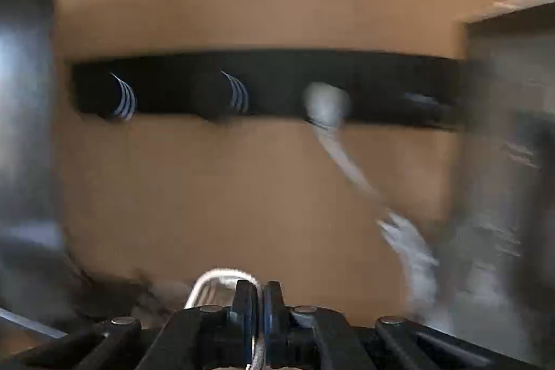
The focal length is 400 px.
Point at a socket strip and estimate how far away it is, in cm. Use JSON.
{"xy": [261, 90], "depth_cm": 42.3}
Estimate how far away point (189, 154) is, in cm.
48.3
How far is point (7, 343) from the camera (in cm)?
46.5
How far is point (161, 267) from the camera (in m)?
0.55
